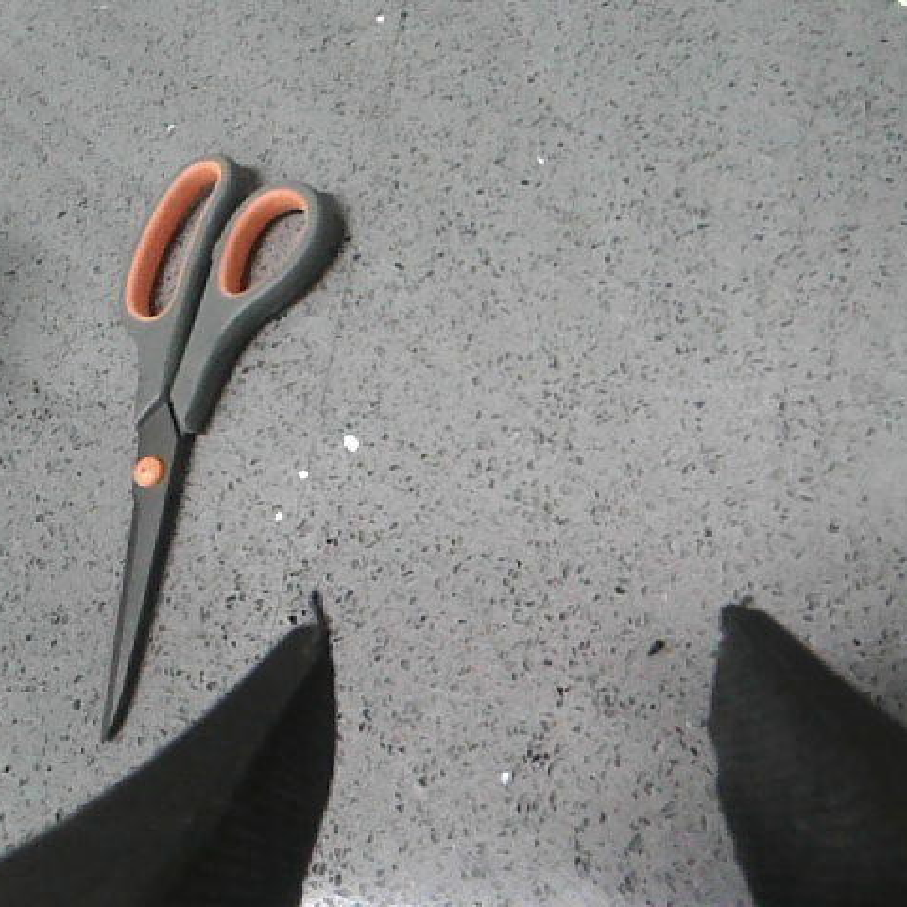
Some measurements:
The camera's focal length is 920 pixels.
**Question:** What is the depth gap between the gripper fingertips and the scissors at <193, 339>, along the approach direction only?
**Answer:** 0.205 m

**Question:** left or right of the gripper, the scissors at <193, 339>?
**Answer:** Left

